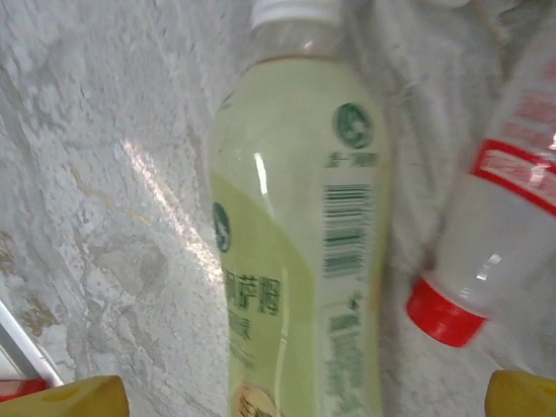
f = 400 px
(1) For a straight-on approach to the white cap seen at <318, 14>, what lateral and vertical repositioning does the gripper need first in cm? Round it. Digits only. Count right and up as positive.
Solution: 0, 8
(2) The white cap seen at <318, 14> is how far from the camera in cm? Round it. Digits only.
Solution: 12
